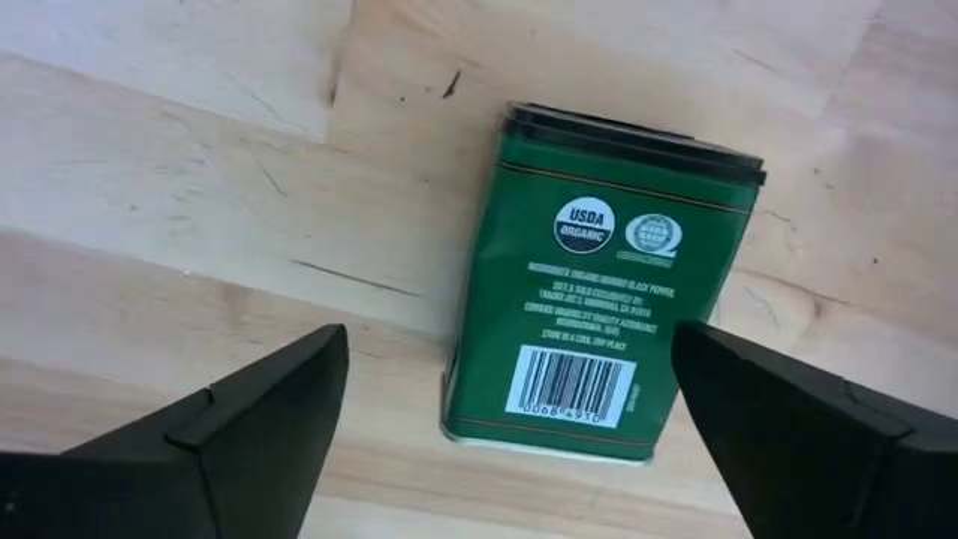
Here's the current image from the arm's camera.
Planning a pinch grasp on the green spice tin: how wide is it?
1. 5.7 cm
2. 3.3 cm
1
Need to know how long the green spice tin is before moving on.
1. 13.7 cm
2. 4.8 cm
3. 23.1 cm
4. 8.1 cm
4
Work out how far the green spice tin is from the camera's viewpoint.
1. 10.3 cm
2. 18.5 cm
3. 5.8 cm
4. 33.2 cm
1
